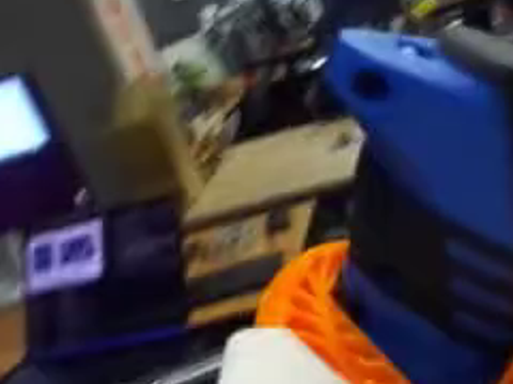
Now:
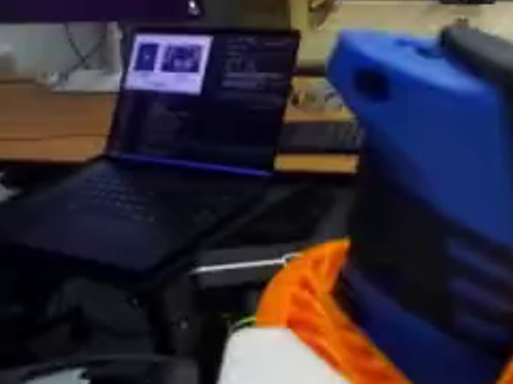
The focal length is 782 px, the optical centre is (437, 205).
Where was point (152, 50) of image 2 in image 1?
[47, 250]
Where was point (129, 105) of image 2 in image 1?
[39, 307]
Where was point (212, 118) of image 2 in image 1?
[119, 294]
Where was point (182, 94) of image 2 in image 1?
[85, 282]
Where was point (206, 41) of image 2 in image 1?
[96, 227]
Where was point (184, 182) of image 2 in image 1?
[109, 362]
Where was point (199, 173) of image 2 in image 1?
[122, 350]
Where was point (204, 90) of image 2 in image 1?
[105, 272]
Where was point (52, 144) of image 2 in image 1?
out of view
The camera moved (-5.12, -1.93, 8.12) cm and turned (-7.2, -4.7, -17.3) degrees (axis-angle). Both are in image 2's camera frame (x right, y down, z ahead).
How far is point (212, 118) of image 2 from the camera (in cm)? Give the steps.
In image 1: (119, 294)
Lens distortion: small
Corrected for the turn = (119, 294) rotated by (7.2, 4.7, 17.3) degrees = (193, 109)
Parallax in x = 193 - 212 = -19 px
Pixels from centre = 193 - 437 = -244 px
Depth = (focal length * move right - pixels from centre * move ahead) / parallax = (782 * (-5.12) - (-244) * 8.12) / (-19) = (-4003.84 - (-1981.28)) / (-19) = -2022.56 / (-19) = 106.5 cm
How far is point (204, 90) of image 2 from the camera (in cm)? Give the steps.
In image 1: (105, 272)
Lens distortion: small
Corrected for the turn = (105, 272) rotated by (7.2, 4.7, 17.3) degrees = (186, 85)
Parallax in x = 186 - 204 = -18 px
Pixels from centre = 186 - 437 = -251 px
Depth = (focal length * move right - pixels from centre * move ahead) / parallax = (782 * (-5.12) - (-251) * 8.12) / (-18) = (-4003.84 - (-2038.12)) / (-18) = -1965.72 / (-18) = 109.2 cm
